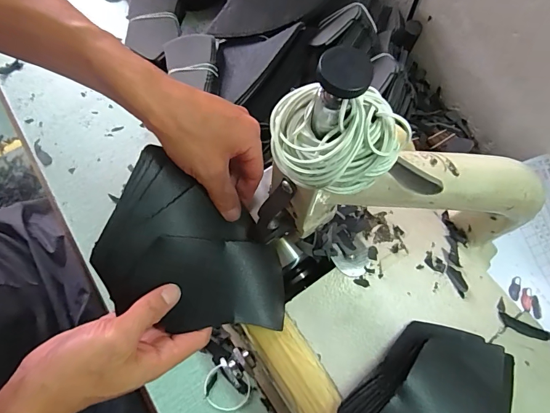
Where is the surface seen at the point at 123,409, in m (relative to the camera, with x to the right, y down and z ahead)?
(-0.178, 0.238, 0.436)

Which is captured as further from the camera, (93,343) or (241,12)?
(241,12)

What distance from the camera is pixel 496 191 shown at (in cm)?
25.7

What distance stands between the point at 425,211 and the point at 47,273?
46.3cm

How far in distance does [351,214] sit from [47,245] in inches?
15.85

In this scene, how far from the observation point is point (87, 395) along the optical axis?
9.80 inches

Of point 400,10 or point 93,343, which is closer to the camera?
point 93,343

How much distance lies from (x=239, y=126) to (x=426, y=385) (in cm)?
25.1

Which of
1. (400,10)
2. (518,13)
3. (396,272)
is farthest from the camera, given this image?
(400,10)

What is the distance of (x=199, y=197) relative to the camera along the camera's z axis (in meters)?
0.33

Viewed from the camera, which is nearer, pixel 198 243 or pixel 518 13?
pixel 198 243

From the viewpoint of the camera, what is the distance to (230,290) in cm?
31.1

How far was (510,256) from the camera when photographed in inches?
18.46

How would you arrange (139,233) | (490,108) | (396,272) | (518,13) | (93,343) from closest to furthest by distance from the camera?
(93,343), (139,233), (396,272), (518,13), (490,108)

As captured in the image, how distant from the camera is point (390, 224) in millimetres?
360

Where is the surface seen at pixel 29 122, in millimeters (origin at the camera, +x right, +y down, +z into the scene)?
(-353, -120, 536)

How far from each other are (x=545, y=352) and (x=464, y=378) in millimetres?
93

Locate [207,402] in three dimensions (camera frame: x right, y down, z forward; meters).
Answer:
(-0.077, 0.226, 0.426)

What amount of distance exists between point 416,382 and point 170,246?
0.734 ft

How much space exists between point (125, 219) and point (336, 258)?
18.9 centimetres

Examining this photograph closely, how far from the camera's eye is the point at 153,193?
31.1 cm

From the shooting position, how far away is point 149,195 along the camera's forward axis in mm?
310

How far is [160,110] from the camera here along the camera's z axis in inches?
10.74
